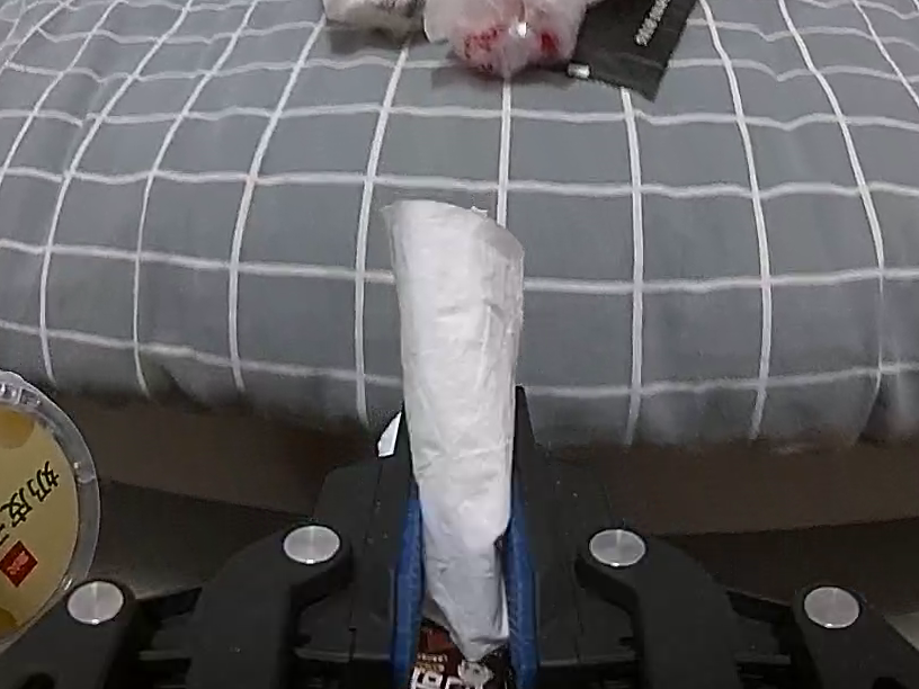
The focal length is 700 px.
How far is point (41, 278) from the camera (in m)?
0.26
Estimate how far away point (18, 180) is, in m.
0.28
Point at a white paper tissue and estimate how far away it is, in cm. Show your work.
Location: (455, 264)
Opposite edges: (409, 434), (513, 423)
Apparent size = √((513 − 409)² + (434 − 423)²) = 105 px
True size ≈ 1.6 cm
Depth = focal length × true size / apparent size = 700 × 1.6 / 105 = 10.7 cm
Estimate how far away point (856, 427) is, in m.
0.23
